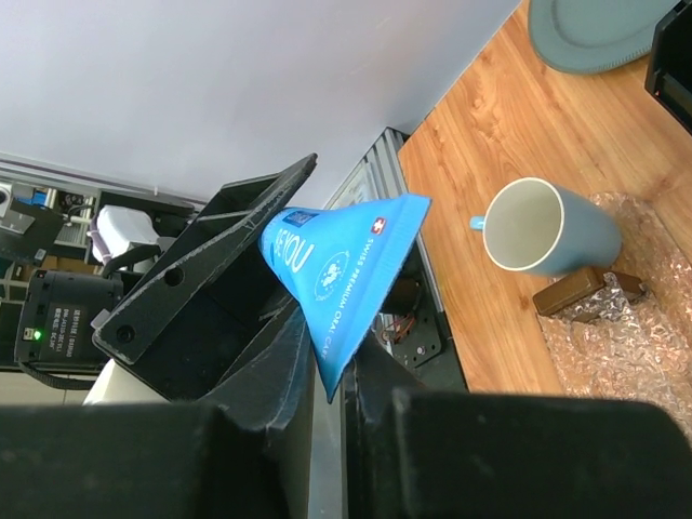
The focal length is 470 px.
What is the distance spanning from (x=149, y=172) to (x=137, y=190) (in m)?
0.045

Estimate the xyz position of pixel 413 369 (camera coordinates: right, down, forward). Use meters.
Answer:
(0.093, 0.153, 0.651)

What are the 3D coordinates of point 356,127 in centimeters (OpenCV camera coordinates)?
(1.7, -22.9, 80.3)

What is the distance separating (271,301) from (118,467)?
19.5cm

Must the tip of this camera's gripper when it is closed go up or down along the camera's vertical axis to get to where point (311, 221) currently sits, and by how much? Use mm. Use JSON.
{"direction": "up", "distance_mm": 30}

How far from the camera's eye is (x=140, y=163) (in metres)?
0.790

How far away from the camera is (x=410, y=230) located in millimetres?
109

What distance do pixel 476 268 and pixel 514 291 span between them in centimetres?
6.6

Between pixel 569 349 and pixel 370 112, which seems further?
pixel 370 112

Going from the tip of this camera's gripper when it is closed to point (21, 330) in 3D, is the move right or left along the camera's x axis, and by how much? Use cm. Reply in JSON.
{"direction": "left", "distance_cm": 16.8}

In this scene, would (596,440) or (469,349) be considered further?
(469,349)

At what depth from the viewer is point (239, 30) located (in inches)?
24.62

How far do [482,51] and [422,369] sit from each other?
44.4cm

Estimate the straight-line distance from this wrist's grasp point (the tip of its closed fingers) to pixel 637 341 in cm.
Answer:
34.7

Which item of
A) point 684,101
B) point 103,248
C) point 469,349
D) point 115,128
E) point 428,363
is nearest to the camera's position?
point 684,101

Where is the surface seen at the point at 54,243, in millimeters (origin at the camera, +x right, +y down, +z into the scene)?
(-554, -30, 854)

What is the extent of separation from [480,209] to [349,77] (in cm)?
29.8

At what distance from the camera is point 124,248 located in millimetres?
424

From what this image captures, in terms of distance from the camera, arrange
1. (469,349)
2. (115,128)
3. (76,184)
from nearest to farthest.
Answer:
1. (469,349)
2. (115,128)
3. (76,184)

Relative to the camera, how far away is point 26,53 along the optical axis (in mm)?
601

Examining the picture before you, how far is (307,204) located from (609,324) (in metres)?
0.659

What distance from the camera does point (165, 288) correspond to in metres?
0.202

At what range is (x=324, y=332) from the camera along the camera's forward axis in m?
0.109

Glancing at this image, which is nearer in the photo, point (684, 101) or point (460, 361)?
point (684, 101)

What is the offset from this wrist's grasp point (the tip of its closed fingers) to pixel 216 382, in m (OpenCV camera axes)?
(-0.049, 0.040, 0.066)

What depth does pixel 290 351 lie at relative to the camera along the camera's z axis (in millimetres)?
99

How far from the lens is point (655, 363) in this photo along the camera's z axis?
394 millimetres
